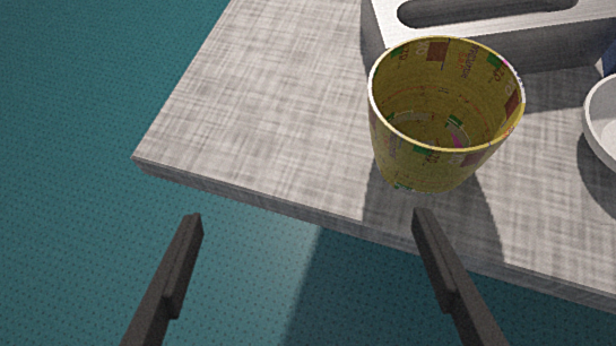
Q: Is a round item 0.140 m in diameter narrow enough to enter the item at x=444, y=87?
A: No.
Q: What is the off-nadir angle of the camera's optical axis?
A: About 28°.
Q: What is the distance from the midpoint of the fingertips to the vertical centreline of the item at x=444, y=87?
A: About 0.119 m.
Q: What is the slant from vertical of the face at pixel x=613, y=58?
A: About 0°.
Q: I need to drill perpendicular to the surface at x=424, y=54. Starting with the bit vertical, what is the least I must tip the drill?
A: About 86°.
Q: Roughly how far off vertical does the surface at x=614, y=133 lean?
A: About 90°.
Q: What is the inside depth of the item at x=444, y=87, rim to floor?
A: About 0.072 m.
